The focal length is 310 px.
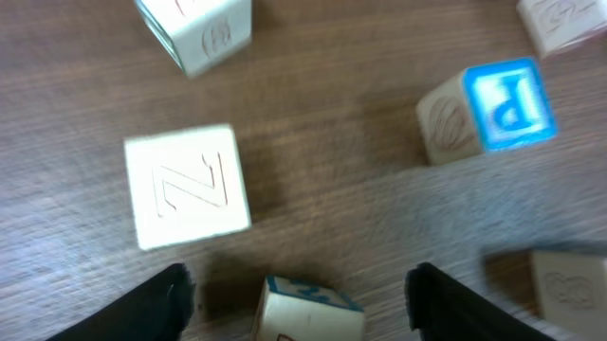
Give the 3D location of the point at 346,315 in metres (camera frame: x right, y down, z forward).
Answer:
(0.012, 0.042, 0.088)

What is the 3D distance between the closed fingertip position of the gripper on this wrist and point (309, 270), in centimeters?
2.4

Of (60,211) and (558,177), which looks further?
(558,177)

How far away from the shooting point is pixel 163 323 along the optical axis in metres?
0.08

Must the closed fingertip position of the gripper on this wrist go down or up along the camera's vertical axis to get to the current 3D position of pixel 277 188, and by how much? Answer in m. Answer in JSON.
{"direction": "up", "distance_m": 0.027}

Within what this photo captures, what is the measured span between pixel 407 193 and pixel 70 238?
129mm

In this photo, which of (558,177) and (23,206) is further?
(558,177)

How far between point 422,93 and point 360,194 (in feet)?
0.18

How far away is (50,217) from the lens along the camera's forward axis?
0.11 metres

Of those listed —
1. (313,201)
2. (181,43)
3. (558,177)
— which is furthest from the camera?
(558,177)

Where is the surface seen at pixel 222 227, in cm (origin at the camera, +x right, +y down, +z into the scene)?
(-2.4, 1.6, 8.8)

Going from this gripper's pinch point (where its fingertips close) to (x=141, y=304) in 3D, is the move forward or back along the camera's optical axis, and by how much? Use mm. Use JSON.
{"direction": "back", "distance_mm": 27}

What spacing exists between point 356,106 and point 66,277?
125 millimetres

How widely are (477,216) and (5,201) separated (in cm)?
18.2

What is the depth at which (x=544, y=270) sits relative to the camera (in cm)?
12.9

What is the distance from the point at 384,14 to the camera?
14.2cm

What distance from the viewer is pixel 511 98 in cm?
10.6

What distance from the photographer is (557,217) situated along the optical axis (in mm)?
141

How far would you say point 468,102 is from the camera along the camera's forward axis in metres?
0.10

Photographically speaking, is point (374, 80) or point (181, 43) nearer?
point (181, 43)

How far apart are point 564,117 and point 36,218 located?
0.23 meters

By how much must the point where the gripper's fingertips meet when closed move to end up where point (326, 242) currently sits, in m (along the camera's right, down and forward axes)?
(0.010, -0.006, 0.026)

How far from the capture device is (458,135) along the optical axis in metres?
0.11

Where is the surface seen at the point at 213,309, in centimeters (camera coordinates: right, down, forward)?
(-3.3, 5.0, 11.1)

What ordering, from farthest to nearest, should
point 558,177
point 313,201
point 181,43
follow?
point 558,177, point 313,201, point 181,43

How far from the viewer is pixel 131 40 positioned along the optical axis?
0.397 feet
